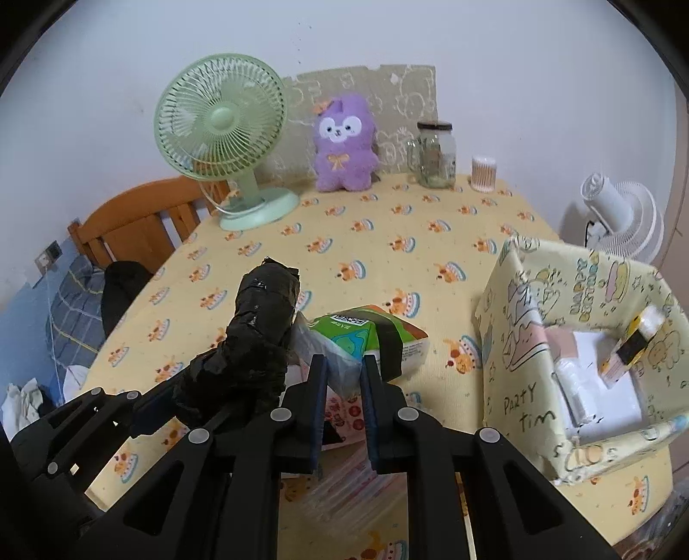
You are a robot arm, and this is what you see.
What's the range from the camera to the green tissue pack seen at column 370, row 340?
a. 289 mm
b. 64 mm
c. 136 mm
c
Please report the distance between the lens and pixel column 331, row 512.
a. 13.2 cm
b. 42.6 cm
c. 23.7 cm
a
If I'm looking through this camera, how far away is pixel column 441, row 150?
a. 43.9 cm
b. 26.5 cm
a
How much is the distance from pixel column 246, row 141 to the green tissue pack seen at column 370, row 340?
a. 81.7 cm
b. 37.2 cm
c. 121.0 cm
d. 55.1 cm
b
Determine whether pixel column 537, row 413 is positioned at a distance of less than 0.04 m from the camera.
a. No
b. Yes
a
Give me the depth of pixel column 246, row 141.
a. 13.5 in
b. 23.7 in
a
